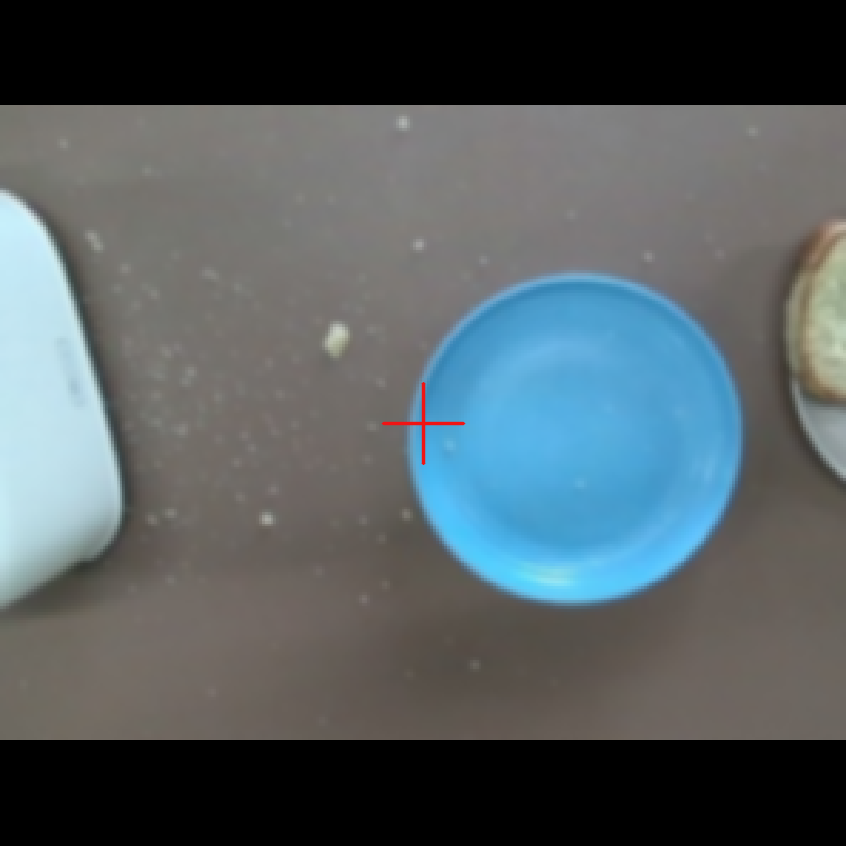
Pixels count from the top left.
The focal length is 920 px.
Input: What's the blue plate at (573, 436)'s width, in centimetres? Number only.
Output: 19.7
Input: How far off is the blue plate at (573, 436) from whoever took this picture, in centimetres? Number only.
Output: 56.7
